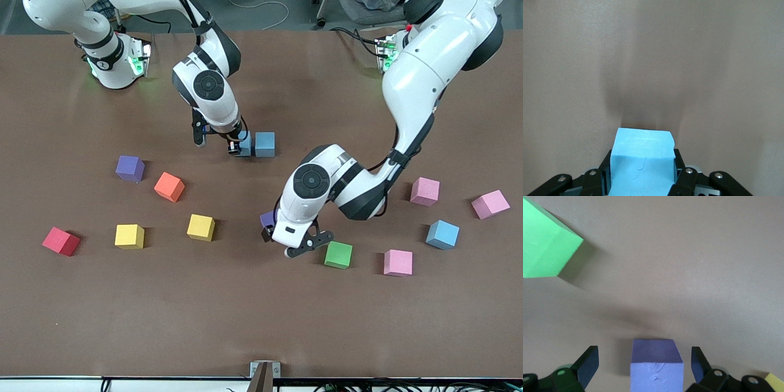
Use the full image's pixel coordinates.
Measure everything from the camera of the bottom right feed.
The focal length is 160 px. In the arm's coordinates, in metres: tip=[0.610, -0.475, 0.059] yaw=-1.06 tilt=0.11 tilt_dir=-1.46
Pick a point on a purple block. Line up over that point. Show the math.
Purple block: at (657, 365)
Going straight down, the gripper lands at: (643, 333)
Error right in the image ≈ 0.013 m
Error up in the image ≈ -0.014 m
Image right, in the arm's axes = (cos(yaw), sin(yaw)) = (cos(-1.06), sin(-1.06)) = (0.489, -0.872)
Image up, in the arm's axes = (-sin(yaw), cos(yaw)) = (0.872, 0.489)
Move = error right × image right + error up × image up = 0.013 × (0.489, -0.872) + (-0.014) × (0.872, 0.489) = (-0.006, -0.018) m
Target = tip + move = (0.610, -0.475) + (-0.006, -0.018) = (0.604, -0.493) m
Distance to move = √((-0.006)² + (-0.018)²) = 0.019 m
Already lined up (within 0.02 m)? 0.019 < 0.02, so yes
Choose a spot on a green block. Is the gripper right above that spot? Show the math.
Green block: at (543, 242)
Going straight down, the gripper lands at: (643, 333)
Error right in the image ≈ -0.090 m
Error up in the image ≈ 0.113 m
Image right, in the arm's axes = (cos(yaw), sin(yaw)) = (cos(-1.06), sin(-1.06)) = (0.489, -0.872)
Image up, in the arm's axes = (-sin(yaw), cos(yaw)) = (0.872, 0.489)
Move = error right × image right + error up × image up = -0.090 × (0.489, -0.872) + 0.113 × (0.872, 0.489) = (0.055, 0.134) m
Target = tip + move = (0.610, -0.475) + (0.055, 0.134) = (0.665, -0.341) m
Distance to move = √(0.055² + 0.134²) = 0.145 m
Lined up (within 0.02 m)? 0.145 ≥ 0.02, so no
